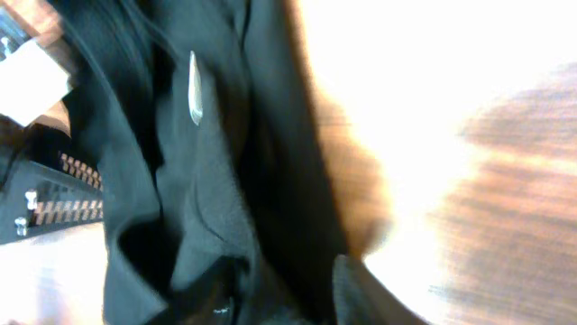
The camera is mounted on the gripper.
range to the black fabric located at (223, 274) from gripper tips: 2.5 cm
